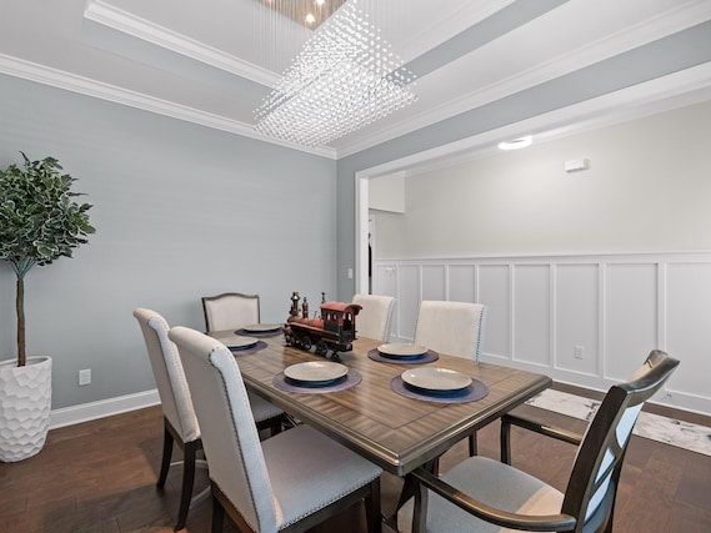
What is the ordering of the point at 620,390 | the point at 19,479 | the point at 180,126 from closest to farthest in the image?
the point at 620,390, the point at 19,479, the point at 180,126

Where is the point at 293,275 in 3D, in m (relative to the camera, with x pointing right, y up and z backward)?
(-0.72, -0.10, -3.94)

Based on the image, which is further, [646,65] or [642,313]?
[642,313]

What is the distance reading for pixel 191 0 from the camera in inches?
83.7

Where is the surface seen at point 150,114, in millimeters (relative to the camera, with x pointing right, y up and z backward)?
(-1783, 1326, -2982)

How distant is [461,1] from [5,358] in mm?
3885

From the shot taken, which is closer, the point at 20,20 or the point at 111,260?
the point at 20,20

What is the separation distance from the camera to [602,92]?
225 cm

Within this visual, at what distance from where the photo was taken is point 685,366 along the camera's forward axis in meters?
2.93

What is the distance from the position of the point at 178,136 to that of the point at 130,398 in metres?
2.33

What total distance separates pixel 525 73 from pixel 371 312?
2.11 m

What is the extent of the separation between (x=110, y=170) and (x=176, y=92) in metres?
0.83

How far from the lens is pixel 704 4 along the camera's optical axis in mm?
1886

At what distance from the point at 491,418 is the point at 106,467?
2.29 m

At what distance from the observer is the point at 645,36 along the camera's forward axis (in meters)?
2.07

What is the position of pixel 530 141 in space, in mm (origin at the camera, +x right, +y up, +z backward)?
(1860, 1328, -3681)

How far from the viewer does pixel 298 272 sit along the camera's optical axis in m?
3.99

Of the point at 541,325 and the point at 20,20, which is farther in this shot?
the point at 541,325

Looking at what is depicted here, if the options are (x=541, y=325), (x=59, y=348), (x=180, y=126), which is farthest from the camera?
(x=541, y=325)

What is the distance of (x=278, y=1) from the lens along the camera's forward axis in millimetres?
2142

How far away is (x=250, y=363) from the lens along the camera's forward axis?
5.46 feet

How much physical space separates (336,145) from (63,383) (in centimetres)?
345

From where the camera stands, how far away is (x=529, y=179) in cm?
395
